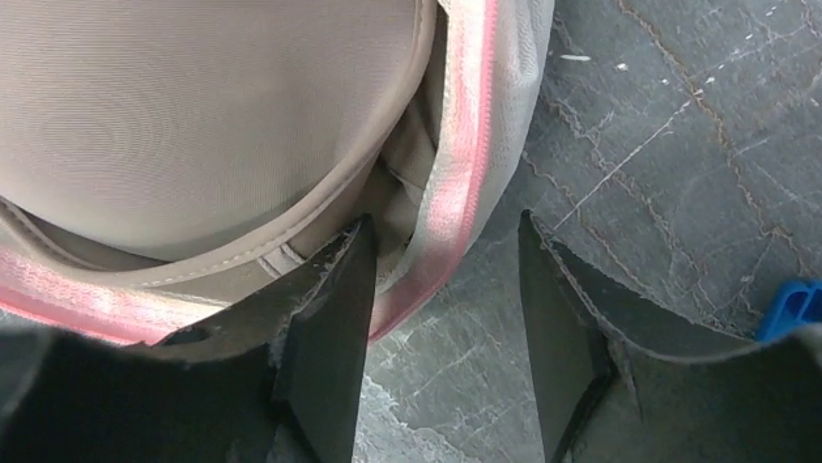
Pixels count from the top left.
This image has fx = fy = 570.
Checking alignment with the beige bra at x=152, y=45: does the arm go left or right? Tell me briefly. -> Looks like left.
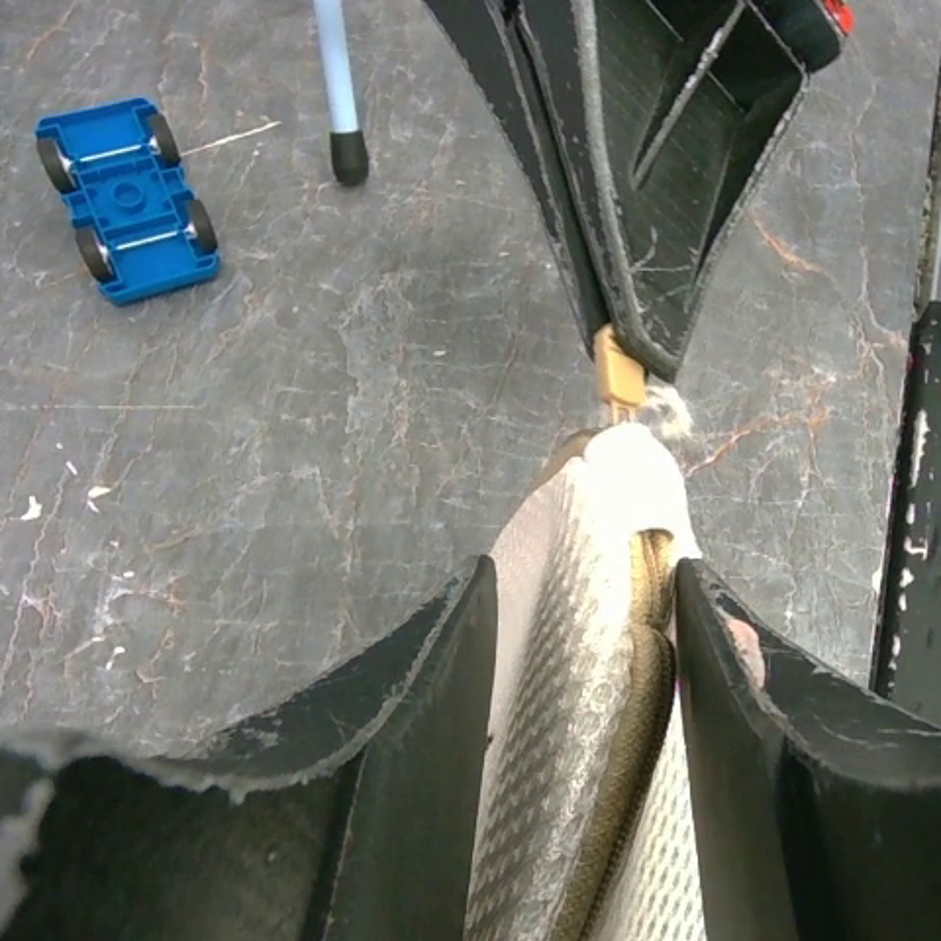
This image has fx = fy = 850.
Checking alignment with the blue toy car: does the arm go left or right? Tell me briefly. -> Looks like left.
